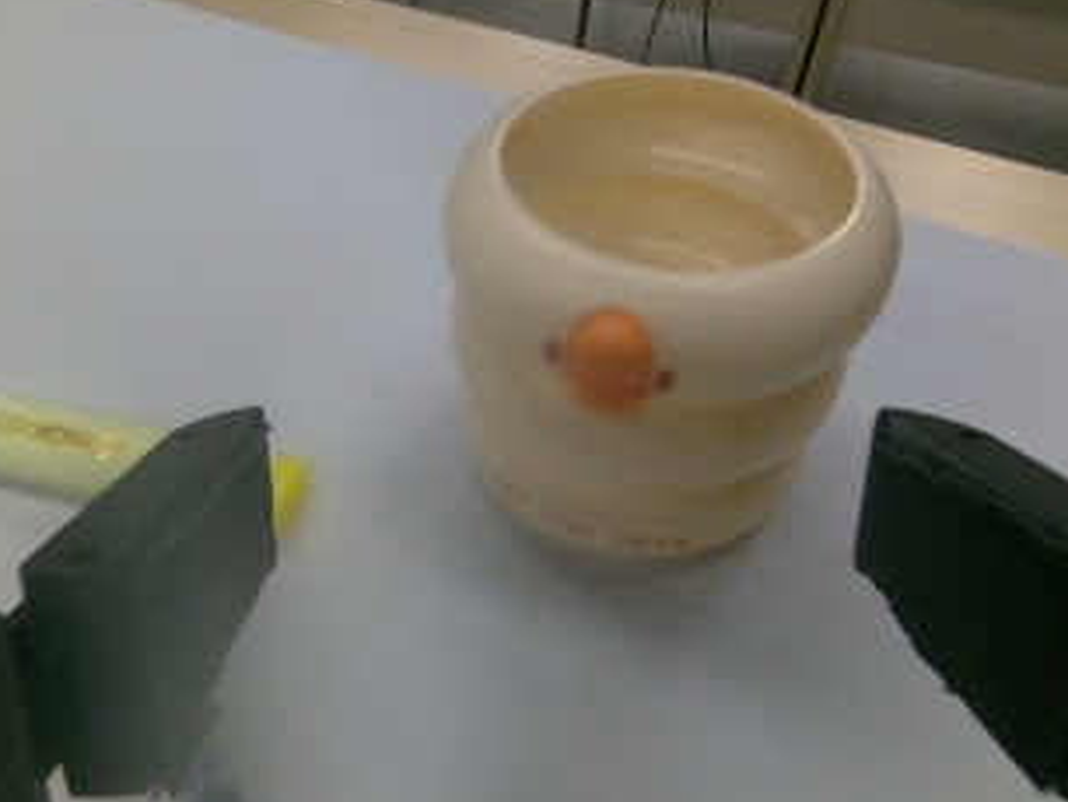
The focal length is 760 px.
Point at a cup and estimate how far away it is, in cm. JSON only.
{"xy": [674, 218], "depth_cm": 19.9}
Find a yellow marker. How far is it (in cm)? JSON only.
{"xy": [8, 439], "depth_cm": 22.6}
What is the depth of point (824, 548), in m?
0.214
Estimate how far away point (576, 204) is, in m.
0.198
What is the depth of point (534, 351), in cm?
15.7
